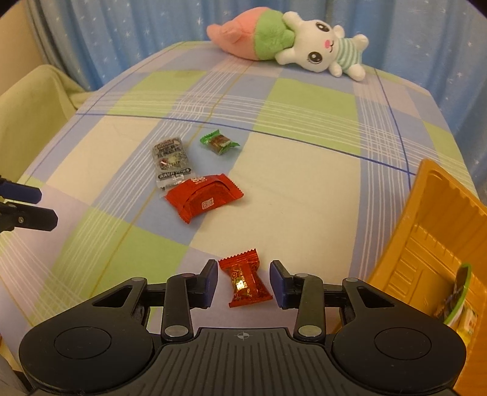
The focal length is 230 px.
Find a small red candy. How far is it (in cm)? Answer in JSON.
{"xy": [197, 196], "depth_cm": 20.9}
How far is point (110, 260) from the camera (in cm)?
20.1
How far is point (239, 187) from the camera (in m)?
0.24
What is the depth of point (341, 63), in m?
0.37
